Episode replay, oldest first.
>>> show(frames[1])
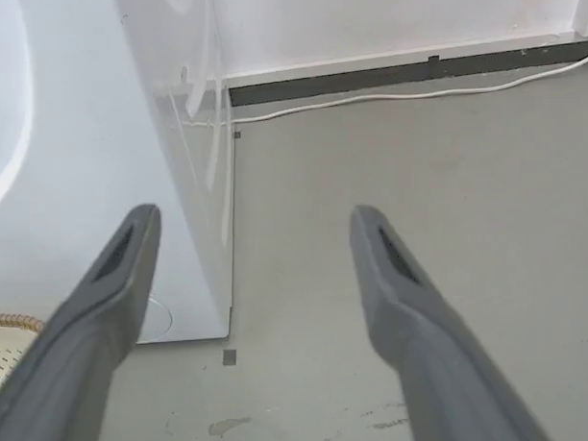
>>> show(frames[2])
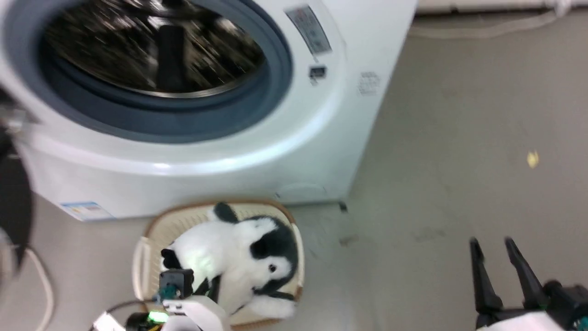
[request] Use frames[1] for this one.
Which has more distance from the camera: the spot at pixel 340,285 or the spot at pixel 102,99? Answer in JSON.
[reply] {"estimate": "spot at pixel 340,285"}
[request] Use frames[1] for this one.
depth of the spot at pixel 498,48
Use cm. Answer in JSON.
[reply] {"estimate_cm": 88.9}
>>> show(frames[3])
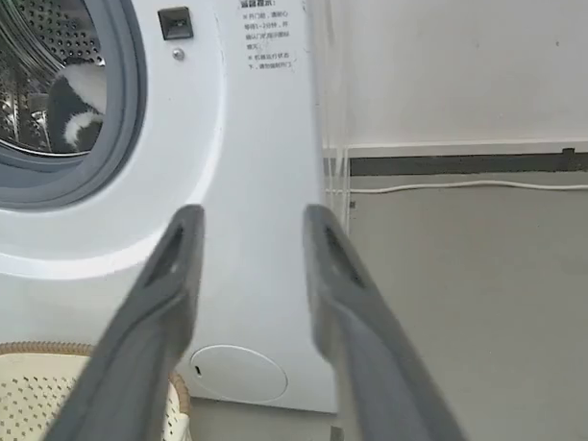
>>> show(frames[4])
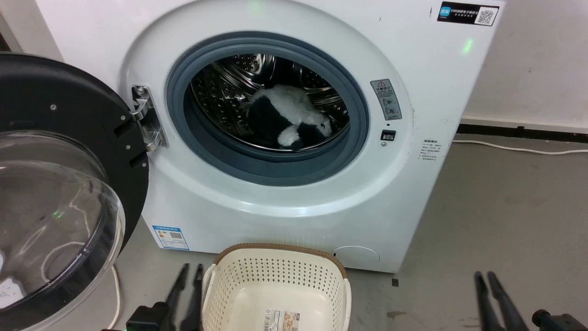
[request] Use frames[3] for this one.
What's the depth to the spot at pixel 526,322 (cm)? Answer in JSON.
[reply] {"estimate_cm": 68.6}
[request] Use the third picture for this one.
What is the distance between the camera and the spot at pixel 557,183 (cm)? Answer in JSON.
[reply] {"estimate_cm": 89.1}
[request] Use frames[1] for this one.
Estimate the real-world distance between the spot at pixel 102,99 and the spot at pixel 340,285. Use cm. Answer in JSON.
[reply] {"estimate_cm": 41.8}
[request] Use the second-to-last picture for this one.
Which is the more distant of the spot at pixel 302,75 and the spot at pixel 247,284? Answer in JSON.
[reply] {"estimate": "spot at pixel 247,284"}
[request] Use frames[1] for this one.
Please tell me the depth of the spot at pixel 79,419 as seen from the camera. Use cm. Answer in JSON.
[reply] {"estimate_cm": 6.5}
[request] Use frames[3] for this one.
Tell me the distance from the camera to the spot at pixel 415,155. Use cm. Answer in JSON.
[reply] {"estimate_cm": 94.1}
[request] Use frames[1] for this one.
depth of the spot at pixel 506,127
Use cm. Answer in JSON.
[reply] {"estimate_cm": 82.9}
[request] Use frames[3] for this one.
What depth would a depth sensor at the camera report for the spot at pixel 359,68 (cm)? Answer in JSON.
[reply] {"estimate_cm": 85.2}
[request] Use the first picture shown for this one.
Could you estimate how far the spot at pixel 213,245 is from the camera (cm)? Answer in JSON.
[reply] {"estimate_cm": 52.7}
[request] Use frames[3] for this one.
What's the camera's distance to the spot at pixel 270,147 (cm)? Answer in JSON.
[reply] {"estimate_cm": 34.9}
